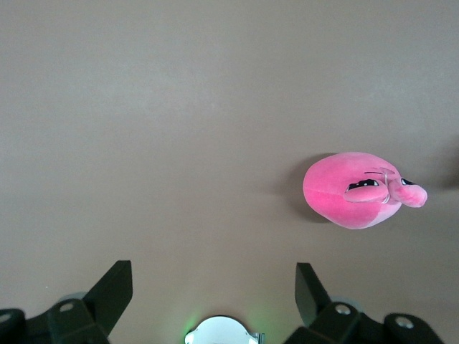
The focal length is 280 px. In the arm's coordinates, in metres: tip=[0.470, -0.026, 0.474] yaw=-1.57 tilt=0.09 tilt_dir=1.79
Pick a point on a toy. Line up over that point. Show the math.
Toy: pixel (354, 189)
Going straight down, the gripper lands at: (245, 180)
Offset right in the picture ≈ 0.178 m
Offset up in the picture ≈ 0.006 m, ignoring height (the point only appears below the landing spot because of the viewpoint)
Picture right, in the arm's axes = (cos(yaw), sin(yaw)) = (cos(-1.57), sin(-1.57)) = (0.001, -1.000)
Picture up, in the arm's axes = (-sin(yaw), cos(yaw)) = (1.000, 0.001)
Move = offset right × picture right + offset up × picture up = 0.178 × (0.001, -1.000) + 0.006 × (1.000, 0.001) = (0.006, -0.178) m
Target = tip + move = (0.470, -0.026) + (0.006, -0.178) = (0.476, -0.204) m
Length of the move = √(0.006² + (-0.178)²) = 0.178 m
Lined up before the move (within 0.02 m)? 0.178 ≥ 0.02, so no
